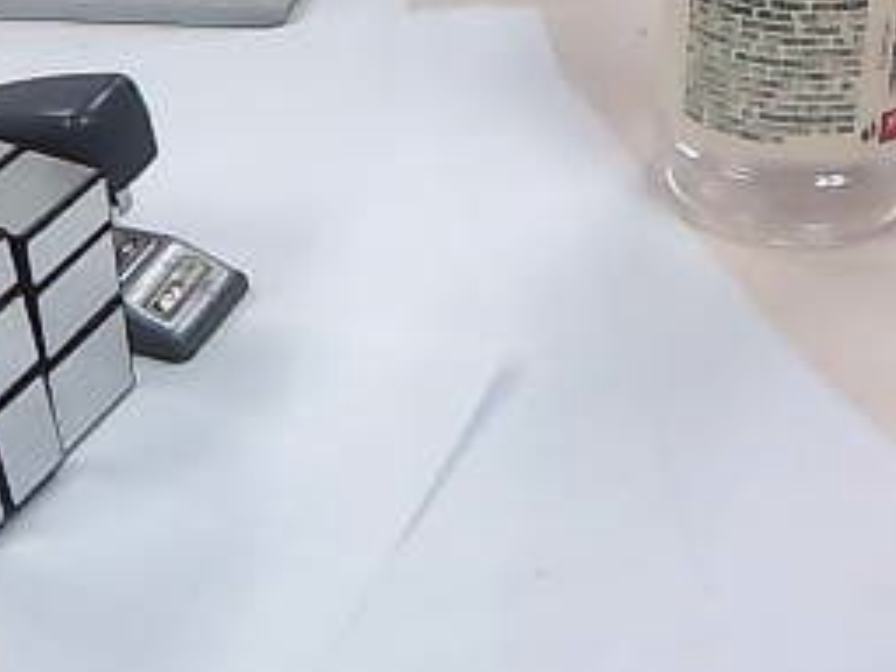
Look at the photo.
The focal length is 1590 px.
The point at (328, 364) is 0.0 inches above the work surface.
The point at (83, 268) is 1.6 inches above the work surface.
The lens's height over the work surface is 8.7 inches.
